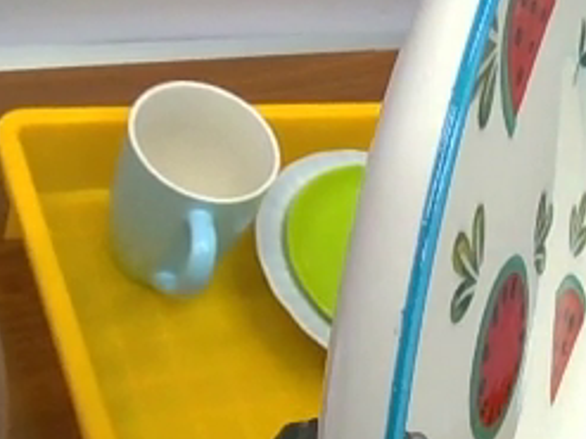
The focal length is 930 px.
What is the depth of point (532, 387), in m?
0.255
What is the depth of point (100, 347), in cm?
51.1
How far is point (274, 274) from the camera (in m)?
0.545
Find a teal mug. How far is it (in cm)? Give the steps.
Location: (195, 169)
Endpoints: (134, 279), (227, 94)
Apparent size = √((227 - 134)² + (279 - 94)²) = 207 px
Real size ≈ 11.7 cm
Distance = focal length × real size / apparent size = 930 × 11.7 / 207 = 52.6 cm
